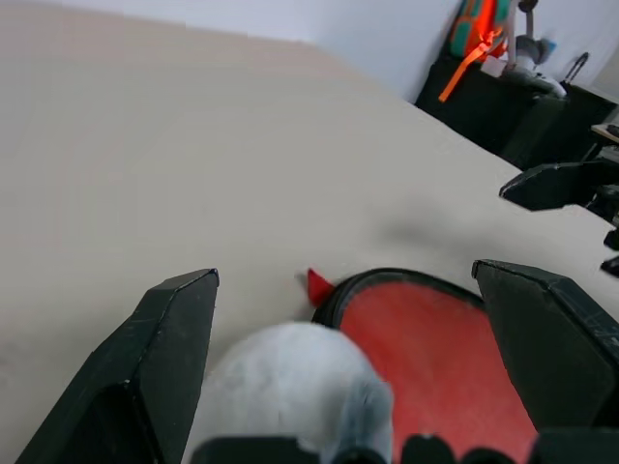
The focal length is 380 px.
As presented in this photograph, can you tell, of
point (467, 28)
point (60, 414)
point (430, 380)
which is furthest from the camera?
point (467, 28)

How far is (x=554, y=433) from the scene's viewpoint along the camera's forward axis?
48mm

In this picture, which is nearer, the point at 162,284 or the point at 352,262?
the point at 162,284

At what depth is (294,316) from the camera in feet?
0.747

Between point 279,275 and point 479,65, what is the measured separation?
3.813 feet

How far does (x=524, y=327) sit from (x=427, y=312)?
0.618 feet

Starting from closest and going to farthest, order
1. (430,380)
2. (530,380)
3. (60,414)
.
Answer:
(60,414)
(530,380)
(430,380)

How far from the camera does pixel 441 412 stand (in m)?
0.206

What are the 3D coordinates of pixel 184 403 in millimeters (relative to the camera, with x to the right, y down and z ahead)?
(-24, 34, 74)

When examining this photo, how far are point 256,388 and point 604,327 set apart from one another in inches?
3.58

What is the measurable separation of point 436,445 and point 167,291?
57 millimetres

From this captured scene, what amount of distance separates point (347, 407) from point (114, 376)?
71 mm

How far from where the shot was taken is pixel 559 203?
0.250 metres

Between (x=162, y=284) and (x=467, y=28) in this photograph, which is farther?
(x=467, y=28)

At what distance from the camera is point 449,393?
218mm

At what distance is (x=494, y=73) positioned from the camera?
3.590 ft

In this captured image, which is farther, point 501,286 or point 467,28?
point 467,28

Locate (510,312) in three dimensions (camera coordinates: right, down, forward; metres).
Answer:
(0.047, 0.019, 0.089)

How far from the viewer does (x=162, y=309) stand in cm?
7.3

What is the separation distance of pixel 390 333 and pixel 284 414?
140 millimetres

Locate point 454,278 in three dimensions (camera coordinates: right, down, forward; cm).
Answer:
(12.3, 3.9, 32.3)

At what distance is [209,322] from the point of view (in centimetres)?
9.6

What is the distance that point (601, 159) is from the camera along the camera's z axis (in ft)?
0.779
